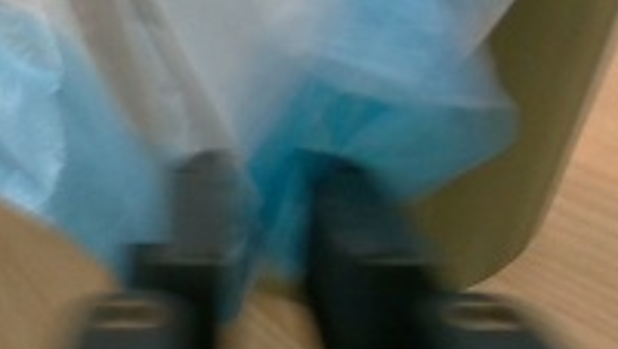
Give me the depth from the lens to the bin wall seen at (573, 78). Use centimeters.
20.5 centimeters

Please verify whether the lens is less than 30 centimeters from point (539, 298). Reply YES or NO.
YES

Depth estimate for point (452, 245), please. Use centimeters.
22.9 centimeters

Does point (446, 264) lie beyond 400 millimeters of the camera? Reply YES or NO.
NO

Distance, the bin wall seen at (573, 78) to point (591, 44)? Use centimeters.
1.1 centimeters

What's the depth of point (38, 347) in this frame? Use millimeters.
224 millimeters

